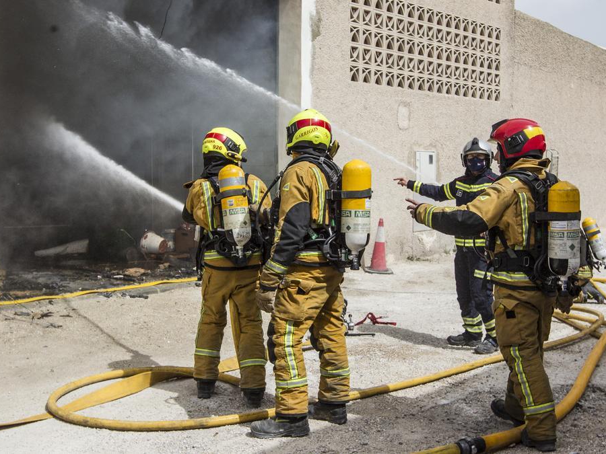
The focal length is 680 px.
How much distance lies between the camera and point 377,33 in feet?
33.2

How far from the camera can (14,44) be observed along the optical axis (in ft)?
36.9

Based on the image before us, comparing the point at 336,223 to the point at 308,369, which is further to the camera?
the point at 308,369

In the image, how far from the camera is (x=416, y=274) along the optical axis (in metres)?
9.93

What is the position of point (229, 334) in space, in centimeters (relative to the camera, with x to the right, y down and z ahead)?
(-71, 104, 656)

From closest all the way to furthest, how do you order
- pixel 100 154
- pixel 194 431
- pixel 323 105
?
pixel 194 431
pixel 323 105
pixel 100 154

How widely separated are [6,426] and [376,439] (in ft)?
7.12

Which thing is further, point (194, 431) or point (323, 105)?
point (323, 105)

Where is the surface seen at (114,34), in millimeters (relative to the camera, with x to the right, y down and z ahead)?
(-3270, -3346, 11778)

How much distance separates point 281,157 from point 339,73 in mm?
1482

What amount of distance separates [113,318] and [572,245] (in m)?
4.60

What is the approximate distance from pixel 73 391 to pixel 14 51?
8399 millimetres

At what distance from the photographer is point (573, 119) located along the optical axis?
1495 centimetres

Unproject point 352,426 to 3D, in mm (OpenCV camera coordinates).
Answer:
(295, 1195, 4081)

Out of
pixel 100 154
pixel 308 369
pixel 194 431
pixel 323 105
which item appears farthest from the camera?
pixel 100 154

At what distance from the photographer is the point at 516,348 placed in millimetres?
3748

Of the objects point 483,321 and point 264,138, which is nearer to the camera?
point 483,321

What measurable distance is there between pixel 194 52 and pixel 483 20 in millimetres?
5095

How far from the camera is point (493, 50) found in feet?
40.4

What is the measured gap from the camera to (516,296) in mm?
3767

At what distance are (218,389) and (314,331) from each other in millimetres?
1072

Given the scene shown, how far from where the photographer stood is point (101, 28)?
1168cm

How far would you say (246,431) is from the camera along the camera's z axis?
3.99 metres
